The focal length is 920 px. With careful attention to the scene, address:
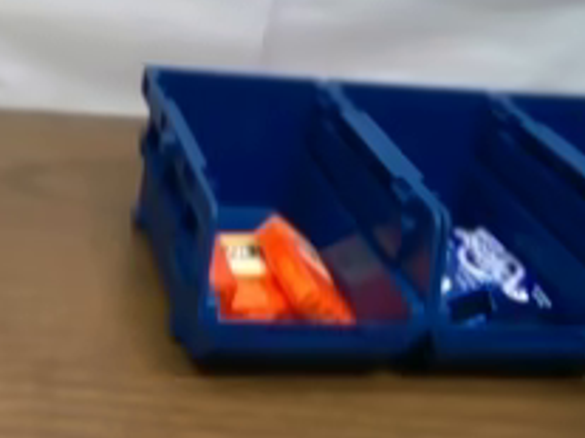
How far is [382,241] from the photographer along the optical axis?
426mm

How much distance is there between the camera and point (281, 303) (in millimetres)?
425

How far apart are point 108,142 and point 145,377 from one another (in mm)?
235

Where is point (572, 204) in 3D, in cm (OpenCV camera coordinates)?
(12.7, -0.6, 47.7)

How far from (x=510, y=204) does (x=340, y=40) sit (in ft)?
0.590

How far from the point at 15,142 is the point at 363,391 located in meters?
0.274

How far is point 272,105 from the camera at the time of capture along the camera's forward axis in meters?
0.501

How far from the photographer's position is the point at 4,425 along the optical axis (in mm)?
340

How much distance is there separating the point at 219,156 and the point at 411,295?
152 millimetres

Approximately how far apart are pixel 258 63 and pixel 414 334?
276 millimetres

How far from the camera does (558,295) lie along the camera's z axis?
18.71 inches

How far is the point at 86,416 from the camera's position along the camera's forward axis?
1.168 feet

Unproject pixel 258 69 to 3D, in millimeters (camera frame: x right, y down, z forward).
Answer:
(-25, -99, 624)

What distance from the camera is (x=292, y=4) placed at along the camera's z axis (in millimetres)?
610

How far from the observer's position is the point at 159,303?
43.8 centimetres

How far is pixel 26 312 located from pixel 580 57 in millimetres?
453

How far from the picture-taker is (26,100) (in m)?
0.587

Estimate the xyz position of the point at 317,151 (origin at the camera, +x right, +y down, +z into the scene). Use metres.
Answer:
(0.011, -0.035, 0.491)
